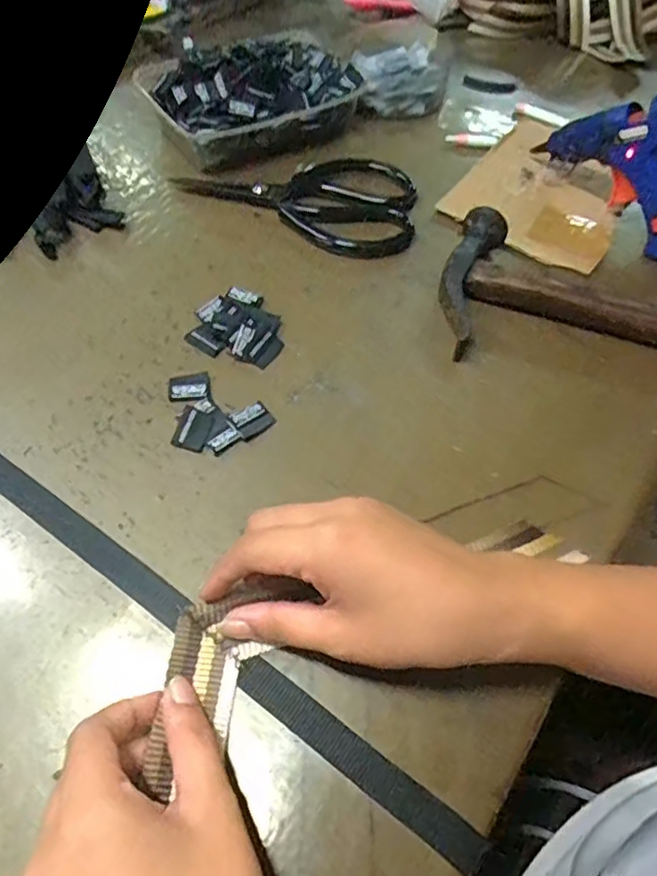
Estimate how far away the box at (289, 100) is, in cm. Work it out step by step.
Edges: (161, 126), (433, 53)
Actual span: about 24.6 cm
Span in the image = sqrt((433 - 161)^2 + (126 - 53)^2) = 282 px
Focal length: about 600 px
Depth = focal length * actual span / span in the image = 600 * 24.6 / 282 = 52.3 cm
